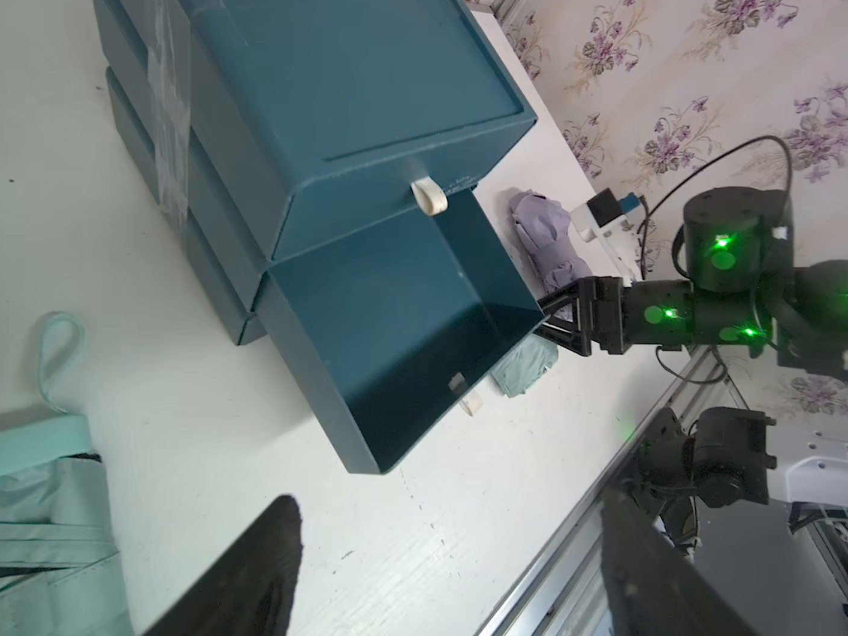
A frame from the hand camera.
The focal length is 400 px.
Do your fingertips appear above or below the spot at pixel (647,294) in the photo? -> below
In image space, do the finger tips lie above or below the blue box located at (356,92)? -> below
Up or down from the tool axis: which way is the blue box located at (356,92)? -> up
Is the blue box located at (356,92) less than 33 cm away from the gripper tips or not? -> yep
